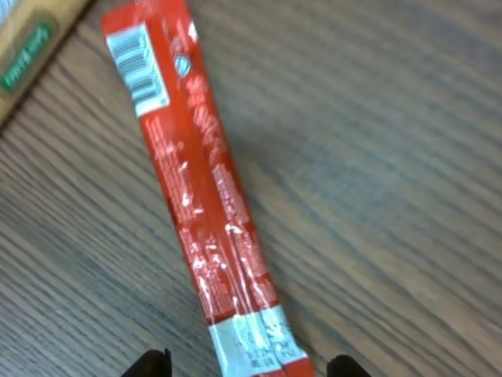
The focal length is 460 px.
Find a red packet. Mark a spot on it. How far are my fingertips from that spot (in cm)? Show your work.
Where the fingertips would meet: at (251, 376), depth ≈ 9.5 cm
Red packet: at (148, 27), depth ≈ 17.1 cm
Ahead = object depth − fingertip depth = 17.1 − 9.5 = 7.6 cm
Right of the fingertips ≈ -3.9 cm
Down from the fingertips ≈ -10.2 cm
Straight-line distance = √(ahead² + right² + down²) = √(7.6² + (-3.9)² + (-10.2)²) = 13.3 cm
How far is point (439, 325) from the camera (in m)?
0.181
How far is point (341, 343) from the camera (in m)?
0.181
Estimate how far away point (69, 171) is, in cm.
17.9
